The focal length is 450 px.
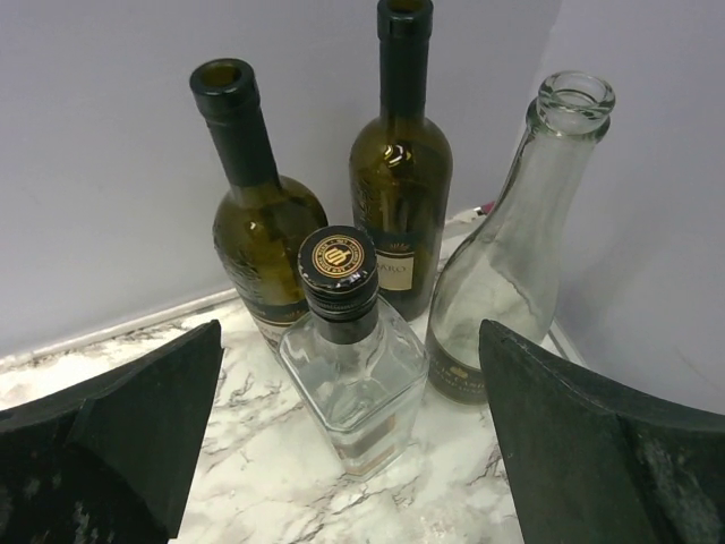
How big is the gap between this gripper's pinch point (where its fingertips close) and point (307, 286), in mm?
24

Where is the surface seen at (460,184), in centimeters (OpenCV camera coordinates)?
(10.6, -10.2, 49.7)

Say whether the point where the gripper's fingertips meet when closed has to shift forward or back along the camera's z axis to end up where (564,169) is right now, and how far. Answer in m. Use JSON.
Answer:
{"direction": "forward", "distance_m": 0.042}

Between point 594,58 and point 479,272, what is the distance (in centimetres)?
21.1

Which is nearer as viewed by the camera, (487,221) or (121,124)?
(487,221)

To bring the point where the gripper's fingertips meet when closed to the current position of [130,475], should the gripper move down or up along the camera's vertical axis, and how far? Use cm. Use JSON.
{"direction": "down", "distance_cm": 2.3}

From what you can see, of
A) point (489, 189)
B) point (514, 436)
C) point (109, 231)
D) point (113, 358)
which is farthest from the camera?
point (489, 189)

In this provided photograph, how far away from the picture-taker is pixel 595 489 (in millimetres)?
73

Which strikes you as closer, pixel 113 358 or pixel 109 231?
pixel 109 231

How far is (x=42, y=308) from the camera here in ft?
1.379

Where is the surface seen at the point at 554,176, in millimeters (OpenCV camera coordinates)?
(83, -44, 195)

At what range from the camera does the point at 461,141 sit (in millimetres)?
441

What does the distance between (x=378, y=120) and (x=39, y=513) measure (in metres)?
0.273

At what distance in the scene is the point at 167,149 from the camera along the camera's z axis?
337 millimetres

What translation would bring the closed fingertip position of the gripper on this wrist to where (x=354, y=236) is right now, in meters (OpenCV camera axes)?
(0.001, -0.034, 0.016)

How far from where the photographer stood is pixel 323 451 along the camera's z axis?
1.276 feet

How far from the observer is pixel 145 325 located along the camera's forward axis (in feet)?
1.515

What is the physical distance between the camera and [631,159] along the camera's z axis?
337mm

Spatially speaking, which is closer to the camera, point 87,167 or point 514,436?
point 514,436

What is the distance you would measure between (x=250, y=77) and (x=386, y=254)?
183 mm

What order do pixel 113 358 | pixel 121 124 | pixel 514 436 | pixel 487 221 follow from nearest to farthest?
1. pixel 514 436
2. pixel 487 221
3. pixel 121 124
4. pixel 113 358

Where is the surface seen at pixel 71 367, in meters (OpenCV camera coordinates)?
(-0.294, 0.092, 0.438)

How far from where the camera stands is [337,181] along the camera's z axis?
42.5 cm

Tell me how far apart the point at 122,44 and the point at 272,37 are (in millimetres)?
93

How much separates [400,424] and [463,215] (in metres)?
0.327

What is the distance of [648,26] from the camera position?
0.951 feet

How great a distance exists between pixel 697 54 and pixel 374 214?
223mm
